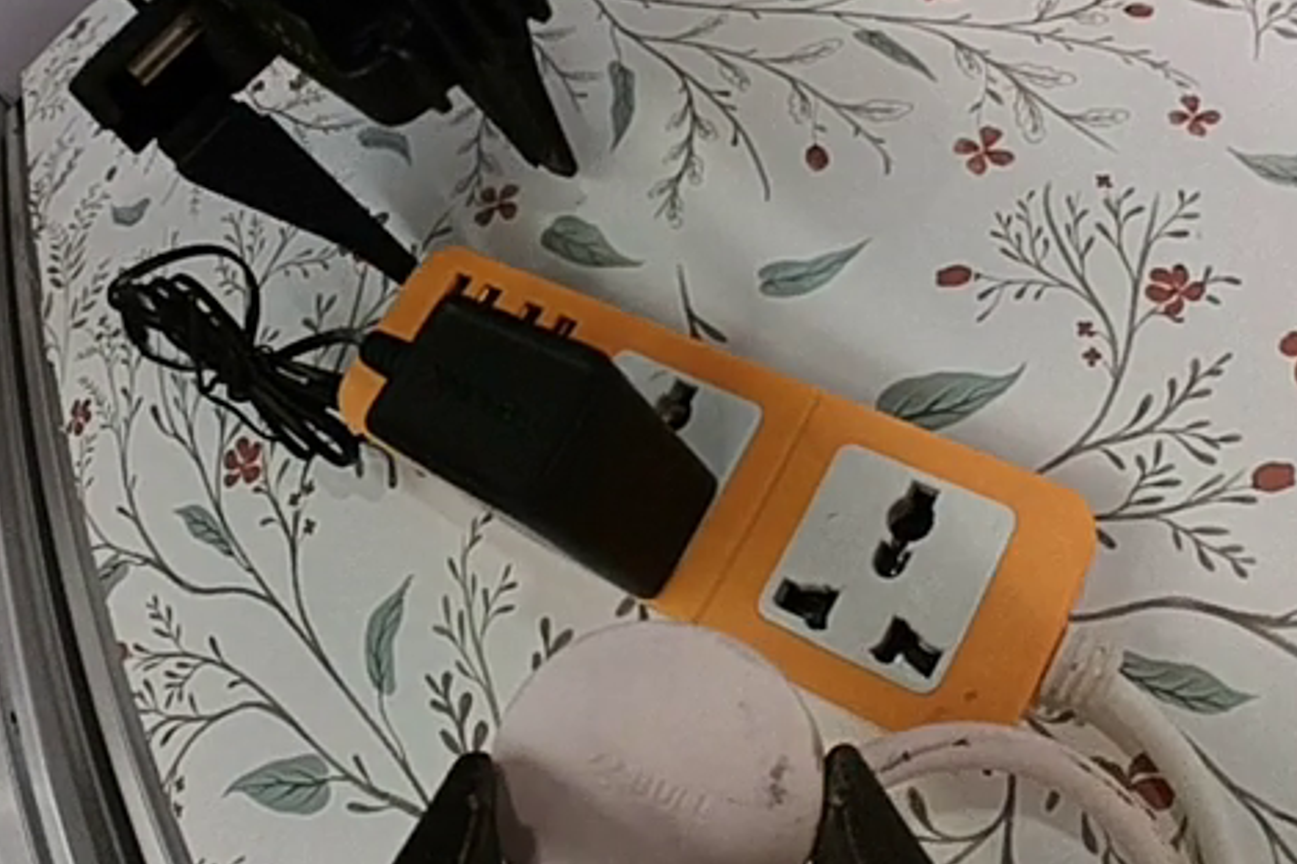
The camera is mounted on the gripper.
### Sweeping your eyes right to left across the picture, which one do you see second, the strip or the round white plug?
the round white plug

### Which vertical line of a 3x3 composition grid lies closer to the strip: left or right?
right

